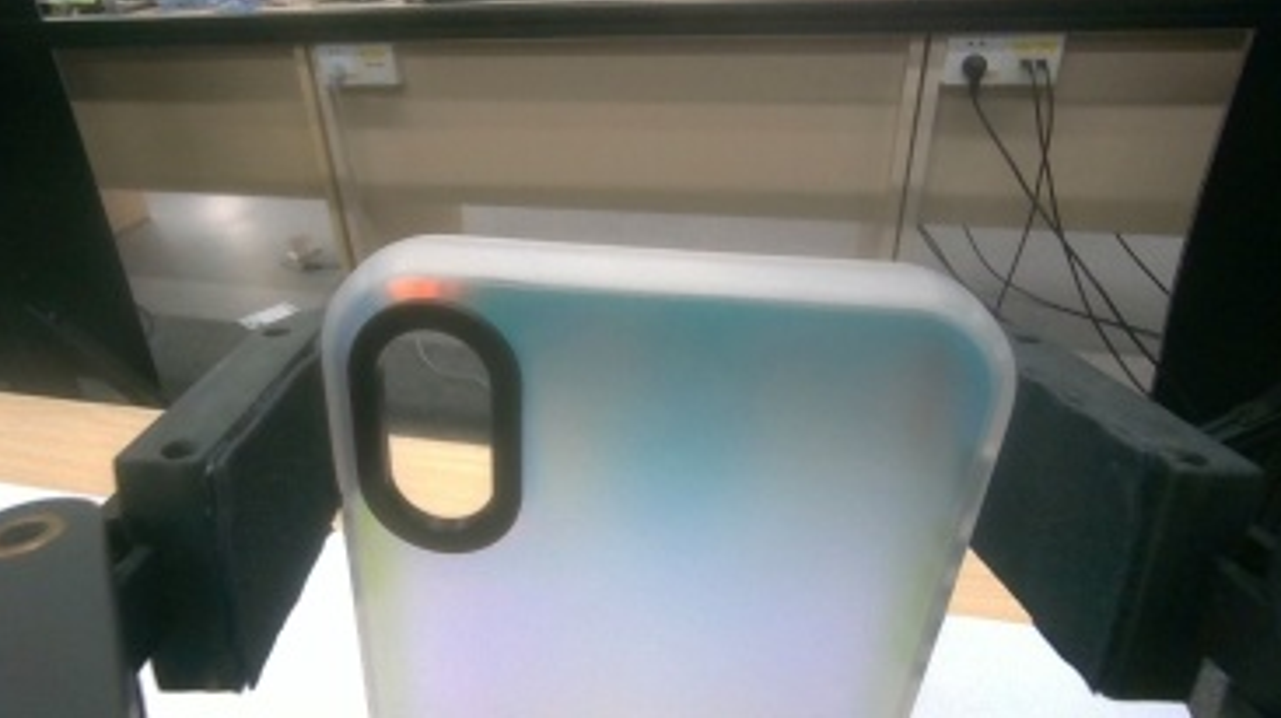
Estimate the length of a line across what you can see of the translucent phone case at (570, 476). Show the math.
True size ≈ 6.1 cm
Endpoints: (337, 476), (988, 476)
Apparent size = 988 − 337 = 651 px
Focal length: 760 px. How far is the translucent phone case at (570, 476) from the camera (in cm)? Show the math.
Distance from the camera = focal length × true size / apparent size = 760 × 6.1 / 651 = 7.1 cm
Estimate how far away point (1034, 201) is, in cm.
139.2
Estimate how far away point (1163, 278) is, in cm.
169.0
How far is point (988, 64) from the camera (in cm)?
128.5
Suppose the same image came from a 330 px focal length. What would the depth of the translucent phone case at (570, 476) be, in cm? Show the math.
Distance from the camera = focal length × true size / apparent size = 330 × 6.1 / 651 = 3.1 cm
